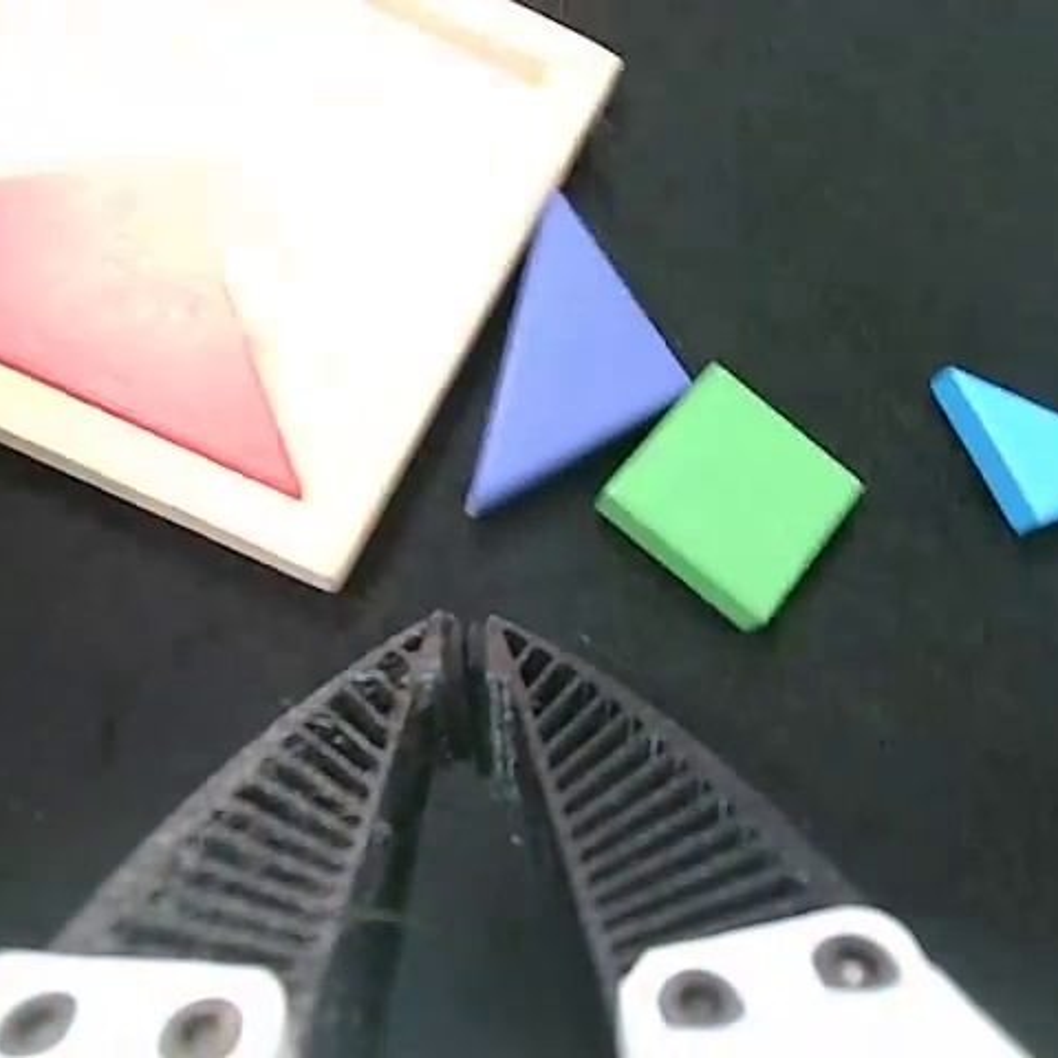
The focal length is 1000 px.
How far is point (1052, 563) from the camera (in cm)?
19.5
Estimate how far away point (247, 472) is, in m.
0.162
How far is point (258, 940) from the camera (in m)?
0.082
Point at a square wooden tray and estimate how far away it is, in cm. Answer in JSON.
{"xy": [450, 265], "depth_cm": 18.4}
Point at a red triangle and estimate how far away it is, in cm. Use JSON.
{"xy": [76, 298], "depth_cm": 16.8}
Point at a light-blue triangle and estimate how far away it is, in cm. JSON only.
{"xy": [1043, 455], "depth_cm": 19.4}
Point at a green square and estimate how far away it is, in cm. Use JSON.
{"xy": [732, 492], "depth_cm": 17.5}
